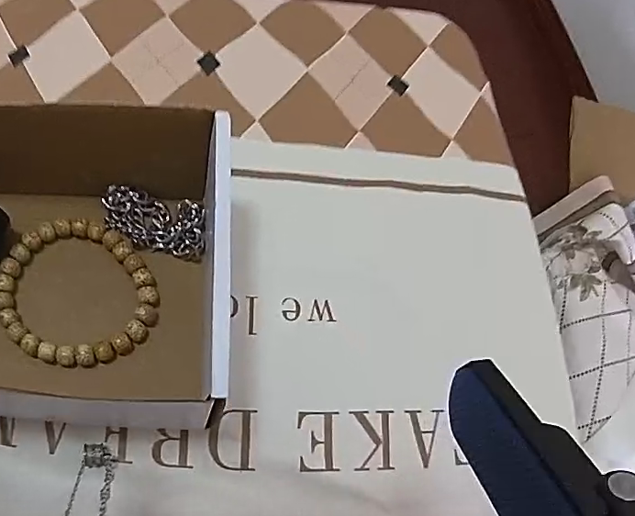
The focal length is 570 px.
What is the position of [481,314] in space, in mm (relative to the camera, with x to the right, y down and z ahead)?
(89, 31, 297)

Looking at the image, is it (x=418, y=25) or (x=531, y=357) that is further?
(x=418, y=25)

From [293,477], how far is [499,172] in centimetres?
21.8

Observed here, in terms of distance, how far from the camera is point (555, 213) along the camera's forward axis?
68.9cm

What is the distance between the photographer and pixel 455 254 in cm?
30.8

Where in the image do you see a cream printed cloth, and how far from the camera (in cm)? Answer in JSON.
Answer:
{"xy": [382, 357], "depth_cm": 27.4}

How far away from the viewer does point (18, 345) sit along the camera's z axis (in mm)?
234

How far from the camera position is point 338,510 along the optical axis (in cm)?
23.9

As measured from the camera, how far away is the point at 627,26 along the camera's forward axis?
860mm

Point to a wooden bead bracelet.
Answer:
[78, 294]

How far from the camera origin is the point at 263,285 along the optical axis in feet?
0.906

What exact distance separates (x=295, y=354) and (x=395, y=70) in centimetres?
20.2

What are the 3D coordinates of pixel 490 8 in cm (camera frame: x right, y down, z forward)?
(41.4, -54.7, 116.0)

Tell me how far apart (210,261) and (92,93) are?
0.152 m

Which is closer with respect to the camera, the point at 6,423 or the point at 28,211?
the point at 6,423

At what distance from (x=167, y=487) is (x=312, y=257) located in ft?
0.435

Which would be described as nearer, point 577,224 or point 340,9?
point 340,9

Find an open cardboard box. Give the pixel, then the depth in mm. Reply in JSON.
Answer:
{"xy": [223, 258], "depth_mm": 200}

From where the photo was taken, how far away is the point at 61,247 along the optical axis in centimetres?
25.7

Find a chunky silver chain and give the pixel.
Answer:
(153, 220)

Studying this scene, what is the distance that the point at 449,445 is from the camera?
26.3 cm

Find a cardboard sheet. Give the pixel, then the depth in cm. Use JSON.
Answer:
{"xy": [631, 146], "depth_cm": 69.8}
